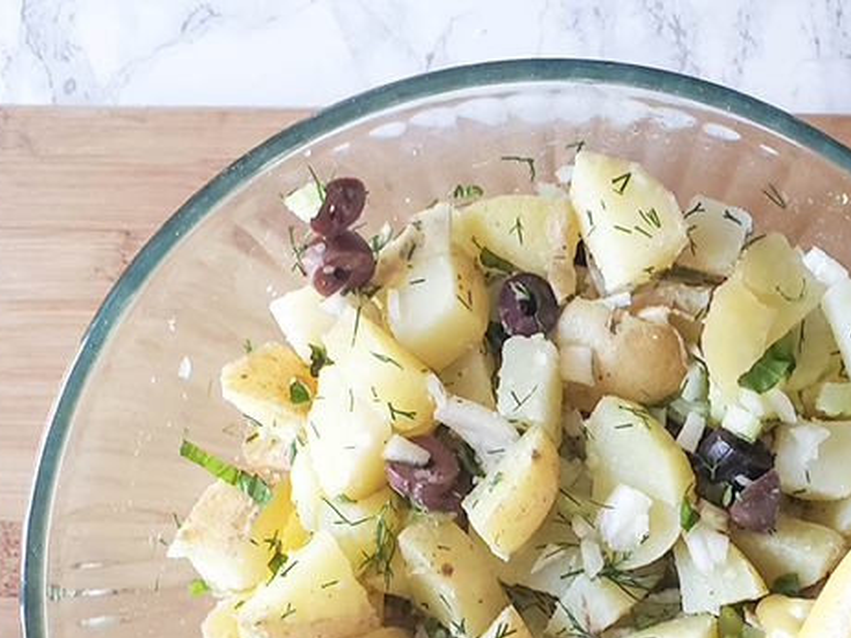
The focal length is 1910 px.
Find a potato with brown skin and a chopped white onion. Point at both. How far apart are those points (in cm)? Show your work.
Potato with brown skin: at (622, 353), depth: about 44.9 cm
Chopped white onion: at (473, 423), depth: about 45.1 cm
Offset in the image plane: about 3.9 cm
Depth offset = 45.1 - 44.9 = 0.2 cm
Straight-line distance = sqrt(offset in the image plane^2 + depth offset^2) = sqrt(3.9^2 + 0.2^2) = 3.9 cm
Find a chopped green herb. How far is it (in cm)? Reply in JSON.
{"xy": [226, 473], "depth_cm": 48.2}
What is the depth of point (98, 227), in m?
0.542
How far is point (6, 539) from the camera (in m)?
0.547
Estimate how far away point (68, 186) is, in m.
0.543
